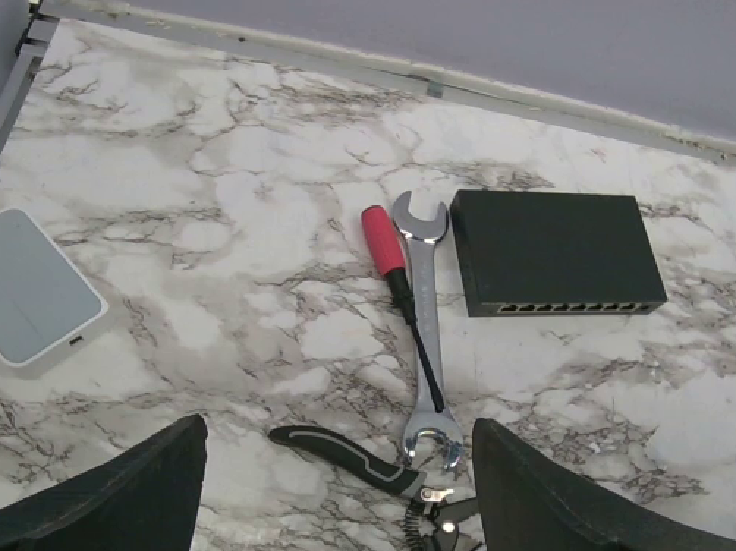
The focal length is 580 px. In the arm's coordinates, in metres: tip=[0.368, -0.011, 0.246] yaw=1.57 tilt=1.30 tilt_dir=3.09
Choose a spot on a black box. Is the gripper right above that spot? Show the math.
Black box: pixel (537, 252)
Spot straight below the gripper: (283, 538)
Offset right in the image ≈ 0.180 m
Offset up in the image ≈ 0.211 m
Image right, in the arm's axes = (cos(yaw), sin(yaw)) = (cos(1.57), sin(1.57)) = (0.001, 1.000)
Image up, in the arm's axes = (-sin(yaw), cos(yaw)) = (-1.000, 0.001)
Move = offset right * image right + offset up * image up = 0.180 * (0.001, 1.000) + 0.211 * (-1.000, 0.001) = (-0.211, 0.180) m
Goal = tip + move = (0.368, -0.011) + (-0.211, 0.180) = (0.157, 0.169) m
Length of the move = sqrt((-0.211)^2 + 0.180^2) = 0.277 m
Lined up (within 0.02 m)? 0.277 >= 0.02, so no
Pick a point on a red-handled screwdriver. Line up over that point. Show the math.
Red-handled screwdriver: pixel (380, 230)
Spot straight below the gripper: (283, 538)
Offset right in the image ≈ 0.058 m
Offset up in the image ≈ 0.222 m
Image right, in the arm's axes = (cos(yaw), sin(yaw)) = (cos(1.57), sin(1.57)) = (0.001, 1.000)
Image up, in the arm's axes = (-sin(yaw), cos(yaw)) = (-1.000, 0.001)
Move = offset right * image right + offset up * image up = 0.058 * (0.001, 1.000) + 0.222 * (-1.000, 0.001) = (-0.222, 0.058) m
Goal = tip + move = (0.368, -0.011) + (-0.222, 0.058) = (0.146, 0.047) m
Length of the move = sqrt((-0.222)^2 + 0.058^2) = 0.229 m
Already lined up (within 0.02 m)? 0.229 >= 0.02, so no
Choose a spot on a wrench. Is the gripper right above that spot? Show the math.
Wrench: pixel (422, 235)
Spot straight below the gripper: (283, 538)
Offset right in the image ≈ 0.094 m
Offset up in the image ≈ 0.229 m
Image right, in the arm's axes = (cos(yaw), sin(yaw)) = (cos(1.57), sin(1.57)) = (0.001, 1.000)
Image up, in the arm's axes = (-sin(yaw), cos(yaw)) = (-1.000, 0.001)
Move = offset right * image right + offset up * image up = 0.094 * (0.001, 1.000) + 0.229 * (-1.000, 0.001) = (-0.229, 0.094) m
Goal = tip + move = (0.368, -0.011) + (-0.229, 0.094) = (0.139, 0.083) m
Length of the move = sqrt((-0.229)^2 + 0.094^2) = 0.248 m
Lined up (within 0.02 m)? 0.248 >= 0.02, so no
